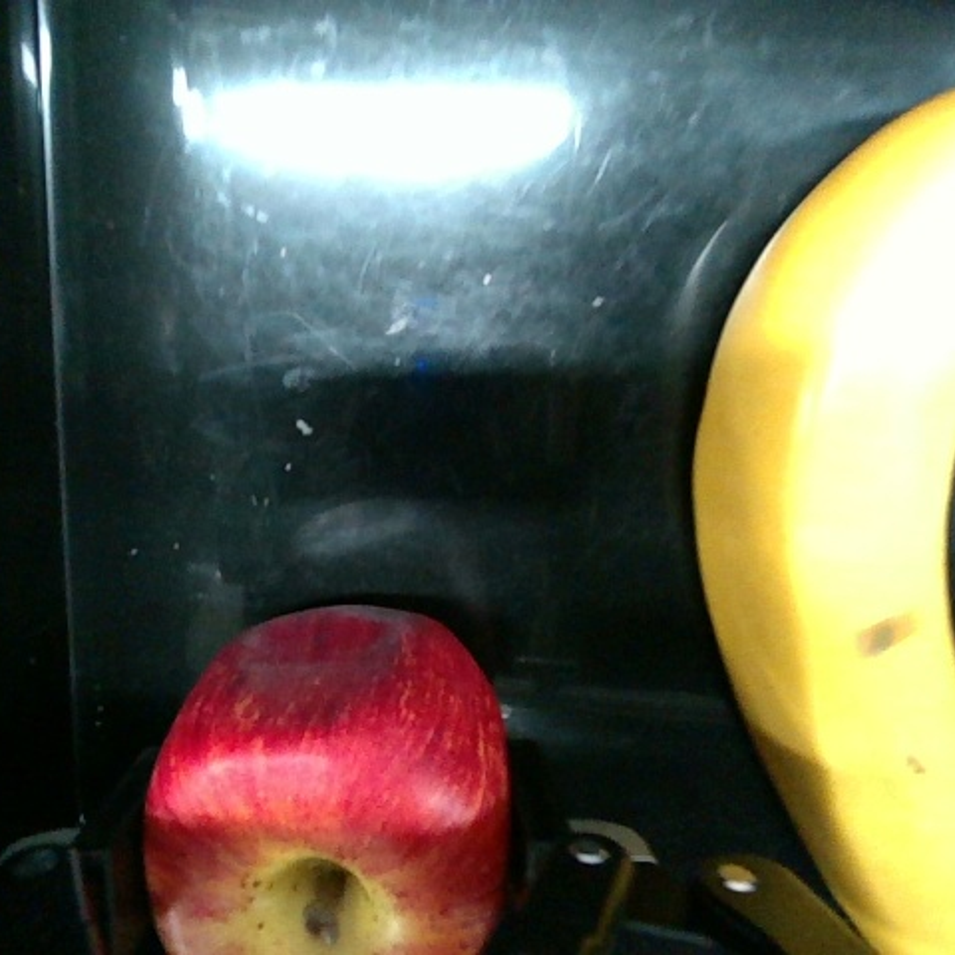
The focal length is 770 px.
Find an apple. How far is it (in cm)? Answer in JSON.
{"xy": [329, 794], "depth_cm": 11.4}
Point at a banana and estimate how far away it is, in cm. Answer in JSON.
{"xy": [876, 309], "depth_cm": 11.9}
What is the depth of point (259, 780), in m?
0.115
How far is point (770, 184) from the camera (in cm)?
14.7
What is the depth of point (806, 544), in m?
0.127
